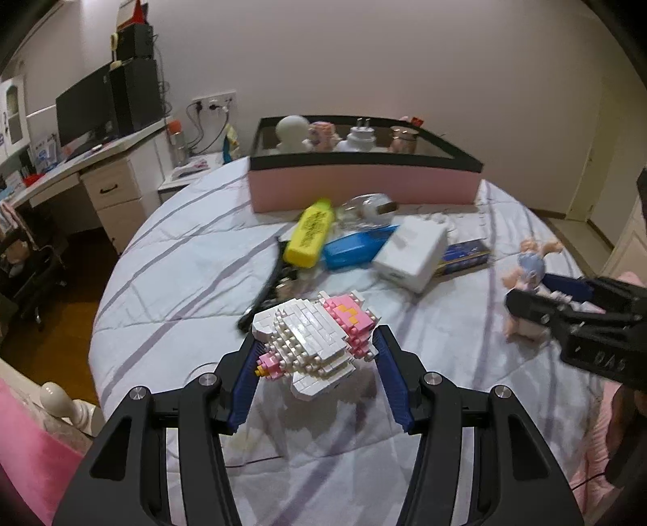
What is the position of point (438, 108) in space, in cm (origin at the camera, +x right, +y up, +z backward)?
(73.8, 95.9, -116.0)

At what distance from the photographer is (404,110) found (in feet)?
3.850

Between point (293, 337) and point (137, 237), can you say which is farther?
point (137, 237)

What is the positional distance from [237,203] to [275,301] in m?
0.150

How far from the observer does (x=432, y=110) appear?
3.844ft

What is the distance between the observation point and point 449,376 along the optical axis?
11.9 cm

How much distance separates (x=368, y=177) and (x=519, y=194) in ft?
7.547

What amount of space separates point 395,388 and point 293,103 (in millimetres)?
1377

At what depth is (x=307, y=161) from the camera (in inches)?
8.55

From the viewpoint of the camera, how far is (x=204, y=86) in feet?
3.131

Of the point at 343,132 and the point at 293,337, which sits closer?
the point at 293,337

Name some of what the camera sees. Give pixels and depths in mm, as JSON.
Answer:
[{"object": "white charger", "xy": [413, 252], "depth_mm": 162}, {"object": "yellow marker", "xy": [309, 238], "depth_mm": 175}, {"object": "bed", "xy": [182, 291], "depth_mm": 163}, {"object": "brick model", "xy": [311, 331], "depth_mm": 96}, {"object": "blue case", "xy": [355, 251], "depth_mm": 184}, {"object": "blue-and-yellow box", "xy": [465, 255], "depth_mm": 184}]

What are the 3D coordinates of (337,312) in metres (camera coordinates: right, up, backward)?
(0.009, -0.020, -0.108)

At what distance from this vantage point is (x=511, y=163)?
1416mm

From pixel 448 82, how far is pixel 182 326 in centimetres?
169.5

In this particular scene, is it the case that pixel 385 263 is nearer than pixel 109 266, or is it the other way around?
pixel 385 263

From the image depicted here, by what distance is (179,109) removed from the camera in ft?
3.299

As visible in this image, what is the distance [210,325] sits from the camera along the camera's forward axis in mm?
144
